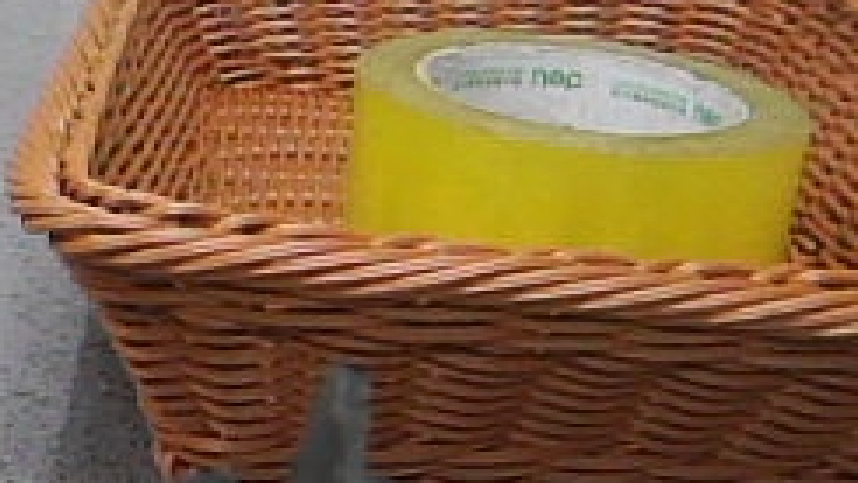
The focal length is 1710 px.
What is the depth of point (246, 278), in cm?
29.1
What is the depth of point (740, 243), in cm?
39.1
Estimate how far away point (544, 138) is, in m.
0.375
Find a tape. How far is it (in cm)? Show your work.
Pixel: (513, 138)
Opposite edges: (355, 125), (798, 162)
Size in pixels = sqrt((798 - 355)^2 + (162 - 125)^2) = 445 px
True size: about 10.2 cm
Depth = focal length * true size / size in pixels = 1710 * 10.2 / 445 = 39.2 cm
